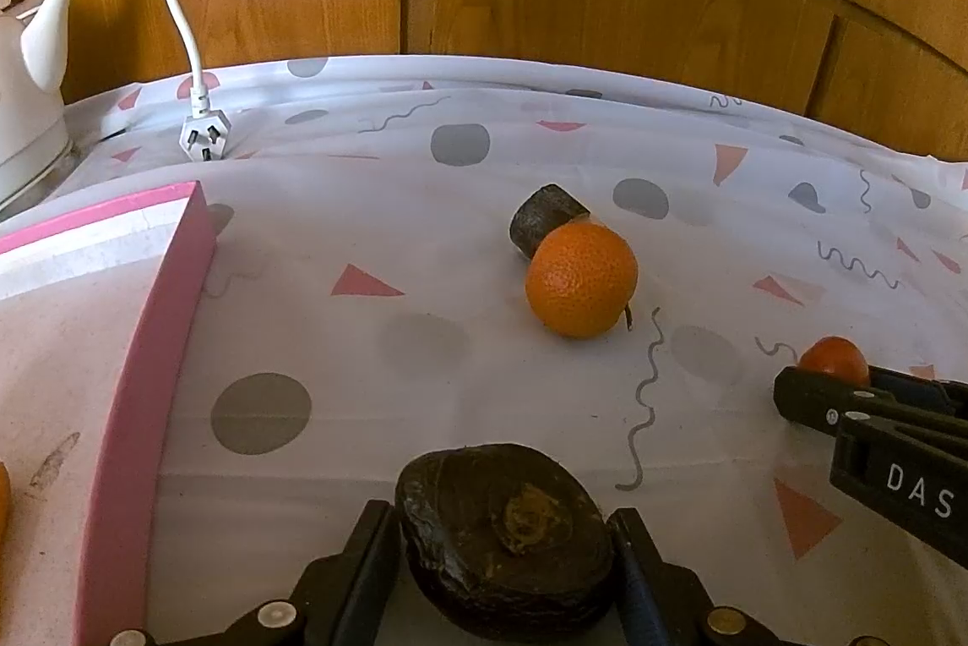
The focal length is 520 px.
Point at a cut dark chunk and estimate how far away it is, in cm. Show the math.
Position in the image: (547, 215)
Opposite edges: (511, 240), (573, 196)
Apparent size = √((573 − 511)² + (240 − 196)²) = 76 px
Physical size ≈ 2.9 cm
Distance = focal length × physical size ÷ apparent size = 520 × 2.9 ÷ 76 = 19.8 cm
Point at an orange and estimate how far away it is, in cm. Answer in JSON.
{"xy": [581, 280], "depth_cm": 15.8}
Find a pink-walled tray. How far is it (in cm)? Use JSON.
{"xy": [142, 401], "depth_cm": 11.0}
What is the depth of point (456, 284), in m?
0.19
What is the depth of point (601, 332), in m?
0.17
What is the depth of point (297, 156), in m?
0.23
